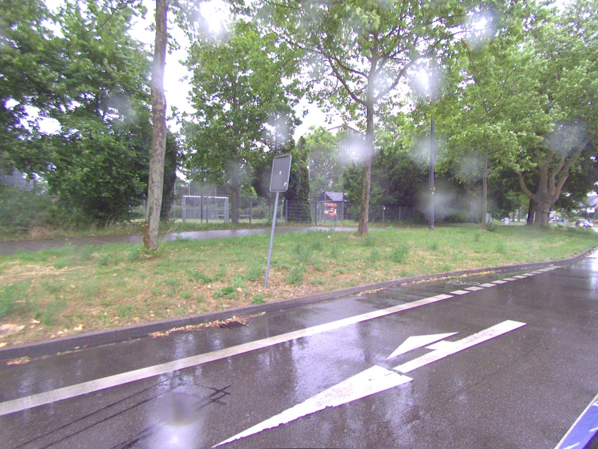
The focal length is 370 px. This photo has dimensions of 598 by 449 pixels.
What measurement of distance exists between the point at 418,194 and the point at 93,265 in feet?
92.2

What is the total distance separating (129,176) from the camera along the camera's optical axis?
1484 centimetres

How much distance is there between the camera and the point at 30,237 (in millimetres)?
12181

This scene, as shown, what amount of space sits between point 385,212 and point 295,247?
19988mm

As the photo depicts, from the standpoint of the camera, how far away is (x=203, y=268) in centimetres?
770

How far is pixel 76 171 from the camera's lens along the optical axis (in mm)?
13596

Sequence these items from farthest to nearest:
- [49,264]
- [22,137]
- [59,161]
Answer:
[22,137] → [59,161] → [49,264]

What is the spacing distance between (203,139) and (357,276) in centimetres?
1685

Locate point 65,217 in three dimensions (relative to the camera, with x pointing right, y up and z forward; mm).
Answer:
(-8356, 248, 13521)

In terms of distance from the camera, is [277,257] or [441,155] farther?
[441,155]

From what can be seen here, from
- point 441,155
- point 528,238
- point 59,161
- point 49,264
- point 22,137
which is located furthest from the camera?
point 441,155

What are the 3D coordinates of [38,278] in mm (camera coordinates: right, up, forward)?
(-4359, -863, 6339)

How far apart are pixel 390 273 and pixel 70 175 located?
1159cm

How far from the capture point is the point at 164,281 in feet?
21.8

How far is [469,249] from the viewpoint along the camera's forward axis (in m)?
13.6

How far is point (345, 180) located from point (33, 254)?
79.0ft

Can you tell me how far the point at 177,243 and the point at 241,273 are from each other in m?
3.59

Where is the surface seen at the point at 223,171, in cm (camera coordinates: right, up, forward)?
(-431, 295, 2138)

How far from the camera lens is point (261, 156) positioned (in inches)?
803

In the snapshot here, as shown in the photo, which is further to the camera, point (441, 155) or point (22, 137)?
point (441, 155)

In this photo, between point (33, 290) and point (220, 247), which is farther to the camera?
point (220, 247)

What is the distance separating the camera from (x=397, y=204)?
30.9 meters

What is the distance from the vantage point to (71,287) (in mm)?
5954
